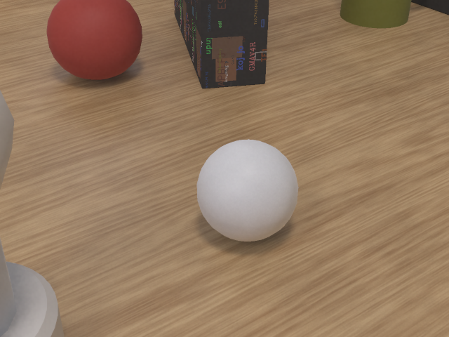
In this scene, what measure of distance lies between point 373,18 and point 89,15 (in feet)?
0.988

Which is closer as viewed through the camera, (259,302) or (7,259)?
(259,302)

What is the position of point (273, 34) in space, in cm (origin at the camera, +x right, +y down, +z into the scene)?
(5.0, -13.4, 62.5)

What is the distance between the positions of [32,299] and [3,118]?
0.082 m

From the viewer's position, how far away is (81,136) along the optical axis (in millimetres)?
454

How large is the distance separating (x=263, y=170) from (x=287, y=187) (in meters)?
0.017

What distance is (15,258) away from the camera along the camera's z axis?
0.343 meters

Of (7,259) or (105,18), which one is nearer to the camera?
(7,259)

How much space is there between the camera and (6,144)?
0.768ft

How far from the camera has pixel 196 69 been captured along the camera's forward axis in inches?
21.23

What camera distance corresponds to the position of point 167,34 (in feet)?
2.044

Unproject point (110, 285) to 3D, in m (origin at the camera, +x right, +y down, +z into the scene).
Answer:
(-0.060, 0.061, 0.326)

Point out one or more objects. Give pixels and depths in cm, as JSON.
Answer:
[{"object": "ball", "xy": [247, 190], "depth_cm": 32.1}]

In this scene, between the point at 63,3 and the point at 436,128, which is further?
the point at 63,3

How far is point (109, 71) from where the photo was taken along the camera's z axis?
0.510 metres

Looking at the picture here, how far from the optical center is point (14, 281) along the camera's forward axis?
27.7 centimetres

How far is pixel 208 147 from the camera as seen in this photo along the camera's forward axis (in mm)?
443

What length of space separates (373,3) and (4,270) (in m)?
0.495
